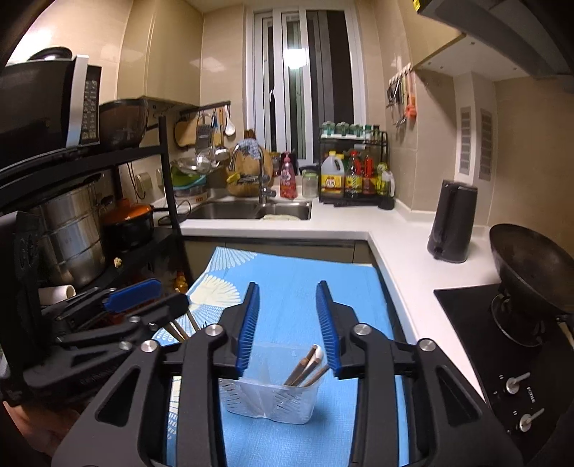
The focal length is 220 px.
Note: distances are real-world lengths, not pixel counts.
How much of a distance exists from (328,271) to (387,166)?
795mm

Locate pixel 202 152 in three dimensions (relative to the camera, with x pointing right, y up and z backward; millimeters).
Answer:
(-541, 535, -1281)

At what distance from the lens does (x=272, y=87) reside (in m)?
1.229

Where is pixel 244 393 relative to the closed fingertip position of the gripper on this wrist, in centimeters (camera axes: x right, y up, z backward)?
(-5.5, -16.1, -9.2)

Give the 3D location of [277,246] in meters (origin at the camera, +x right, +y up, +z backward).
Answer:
(-0.037, -0.043, -0.881)

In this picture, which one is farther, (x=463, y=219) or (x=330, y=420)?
(x=463, y=219)

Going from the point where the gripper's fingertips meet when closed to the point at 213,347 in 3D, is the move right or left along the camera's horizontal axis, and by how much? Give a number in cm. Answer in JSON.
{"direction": "left", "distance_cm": 2.8}

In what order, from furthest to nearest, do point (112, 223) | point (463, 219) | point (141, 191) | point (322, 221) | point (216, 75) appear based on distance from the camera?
point (216, 75) > point (141, 191) > point (322, 221) > point (112, 223) > point (463, 219)

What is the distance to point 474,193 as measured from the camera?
46.7cm

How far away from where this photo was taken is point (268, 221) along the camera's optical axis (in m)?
0.947

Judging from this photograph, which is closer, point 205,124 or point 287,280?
point 287,280

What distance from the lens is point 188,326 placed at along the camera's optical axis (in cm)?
43.7

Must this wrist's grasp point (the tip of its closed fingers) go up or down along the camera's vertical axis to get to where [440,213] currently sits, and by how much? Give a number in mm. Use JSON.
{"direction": "up", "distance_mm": 104}

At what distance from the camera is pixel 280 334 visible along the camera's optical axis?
43.1 cm

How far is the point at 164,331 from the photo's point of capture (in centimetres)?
41.3

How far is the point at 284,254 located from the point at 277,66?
123.9cm

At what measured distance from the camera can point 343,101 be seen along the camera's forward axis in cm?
118.5

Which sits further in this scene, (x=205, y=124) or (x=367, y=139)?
(x=205, y=124)

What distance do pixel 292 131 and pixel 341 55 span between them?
2.121ft

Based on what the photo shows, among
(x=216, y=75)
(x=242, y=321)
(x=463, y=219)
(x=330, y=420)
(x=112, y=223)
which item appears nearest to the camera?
(x=242, y=321)

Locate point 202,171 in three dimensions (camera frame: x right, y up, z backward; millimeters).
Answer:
(-494, 379, -1191)

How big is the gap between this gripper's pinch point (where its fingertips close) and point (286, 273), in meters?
0.502

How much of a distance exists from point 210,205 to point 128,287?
48.40 inches

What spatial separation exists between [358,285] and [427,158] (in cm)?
63.9

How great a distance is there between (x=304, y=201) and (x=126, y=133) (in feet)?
3.235

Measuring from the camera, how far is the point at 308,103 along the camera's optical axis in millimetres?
1233

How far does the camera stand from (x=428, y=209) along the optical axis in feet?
2.740
